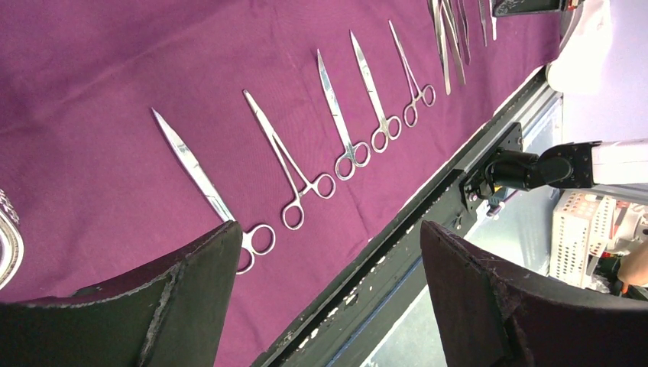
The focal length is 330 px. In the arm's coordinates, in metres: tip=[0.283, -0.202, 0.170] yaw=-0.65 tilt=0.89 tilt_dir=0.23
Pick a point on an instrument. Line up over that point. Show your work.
Instrument: at (185, 156)
Where the gripper would land: (212, 174)
Error right in the picture ≈ -0.020 m
Error up in the picture ≈ 0.016 m
Picture right, in the arm's axes = (cos(yaw), sin(yaw)) = (cos(-0.65), sin(-0.65)) = (0.796, -0.605)
Picture up, in the arm's axes = (-sin(yaw), cos(yaw)) = (0.605, 0.796)
Move = error right × picture right + error up × picture up = -0.020 × (0.796, -0.605) + 0.016 × (0.605, 0.796) = (-0.006, 0.025) m
Goal = tip + move = (0.283, -0.202) + (-0.006, 0.025) = (0.277, -0.177) m
Length of the move = √((-0.006)² + 0.025²) = 0.026 m
Lined up to begin with (within 0.02 m)? 0.026 ≥ 0.02, so no
